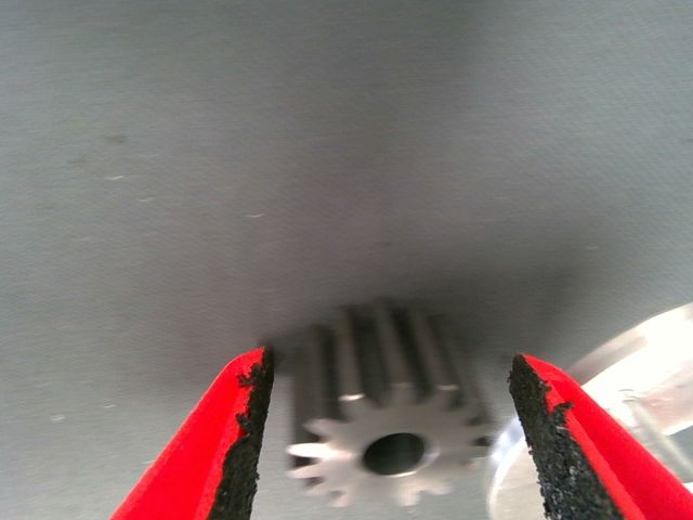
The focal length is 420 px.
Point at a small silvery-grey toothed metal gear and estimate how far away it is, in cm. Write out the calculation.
Location: (393, 421)
Edge pixels: (296, 403), (481, 403)
Apparent span = 481 − 296 = 185 px
Actual span ≈ 3.7 cm
Depth = focal length × actual span / apparent span = 420 × 3.7 / 185 = 8.4 cm
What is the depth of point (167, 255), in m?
0.080
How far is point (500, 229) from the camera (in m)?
0.086
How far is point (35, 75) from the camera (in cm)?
6.2
